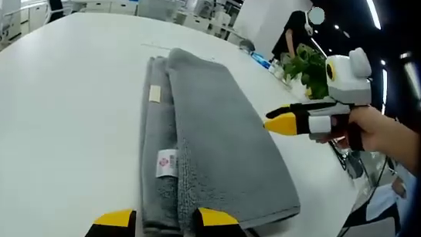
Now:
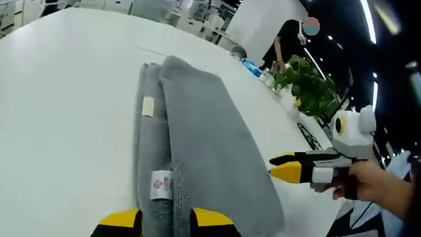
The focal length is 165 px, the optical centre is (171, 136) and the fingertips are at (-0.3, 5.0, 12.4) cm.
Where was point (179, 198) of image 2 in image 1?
[184, 174]
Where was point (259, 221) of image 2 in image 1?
[272, 201]
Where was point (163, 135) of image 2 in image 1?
[169, 118]
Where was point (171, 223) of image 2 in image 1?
[175, 200]
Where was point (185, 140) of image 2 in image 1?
[192, 127]
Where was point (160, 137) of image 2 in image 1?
[166, 119]
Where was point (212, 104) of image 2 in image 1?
[220, 90]
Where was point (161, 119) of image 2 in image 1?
[168, 104]
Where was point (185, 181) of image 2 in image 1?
[192, 158]
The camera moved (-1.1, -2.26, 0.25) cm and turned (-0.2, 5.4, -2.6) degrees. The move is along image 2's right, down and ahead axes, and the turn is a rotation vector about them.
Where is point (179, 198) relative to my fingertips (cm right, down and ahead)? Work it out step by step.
Match in image 1: (184, 174)
Lens distortion: too large to triangulate
Estimated depth ≈ 14.5 cm
Right of the camera ≈ 0.7 cm
Down from the camera ≈ 5.8 cm
From the fingertips = (right, down, depth) − fingertips = (0.7, 5.8, 14.5) − (-0.3, 5.0, 12.4) = (1.0, 0.8, 2.1) cm
Between the fingers? no
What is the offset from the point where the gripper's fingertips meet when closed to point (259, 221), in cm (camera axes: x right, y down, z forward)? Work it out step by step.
Match in image 1: (272, 201)
Lens distortion: too large to triangulate
Estimated depth ≈ 14.7 cm
Right of the camera ≈ 9.8 cm
Down from the camera ≈ 9.5 cm
From the fingertips = (right, down, depth) − fingertips = (9.8, 9.5, 14.7) − (-0.3, 5.0, 12.4) = (10.1, 4.5, 2.3) cm
Between the fingers? no
